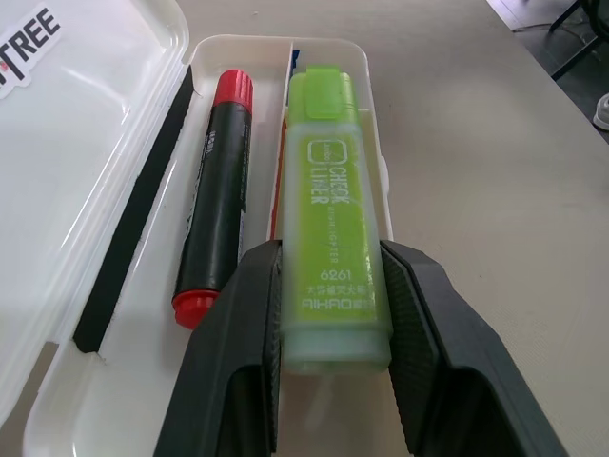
Query: Tell me how wide the green highlighter at pixel (337, 328) is. Report lengths in cm. Just the number.
Result: 2.3
Query: depth from camera for the green highlighter at pixel (337, 328)
Report lengths in cm. Just the number.
Result: 7.7
